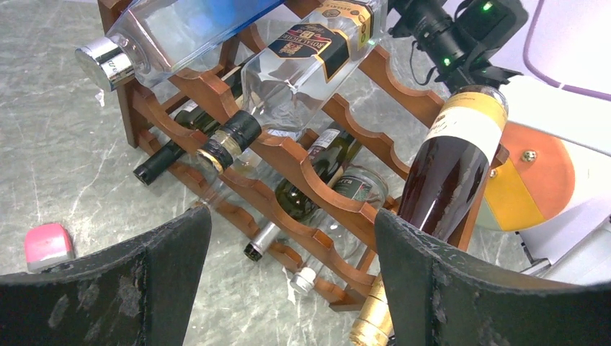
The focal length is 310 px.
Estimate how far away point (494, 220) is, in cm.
60.6
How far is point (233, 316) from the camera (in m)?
0.45
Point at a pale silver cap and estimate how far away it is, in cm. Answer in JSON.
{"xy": [104, 63], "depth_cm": 21.7}
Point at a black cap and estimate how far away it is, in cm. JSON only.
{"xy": [251, 252], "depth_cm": 45.6}
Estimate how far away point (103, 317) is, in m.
0.07
